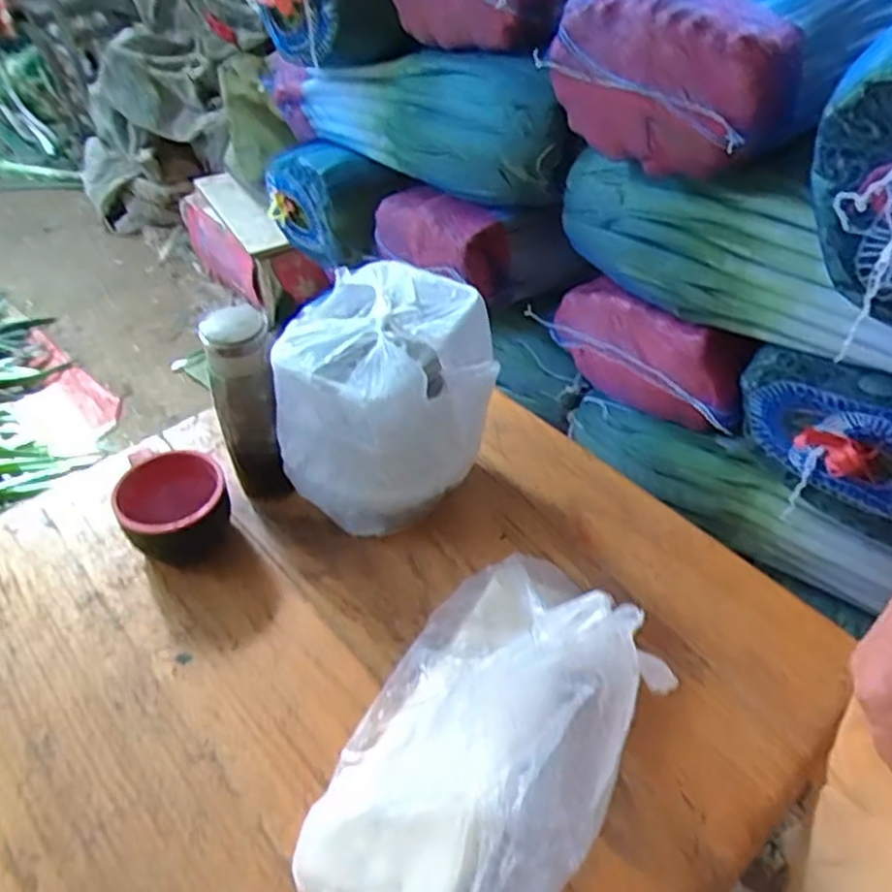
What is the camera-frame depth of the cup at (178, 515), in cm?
67.5
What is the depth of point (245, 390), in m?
0.65
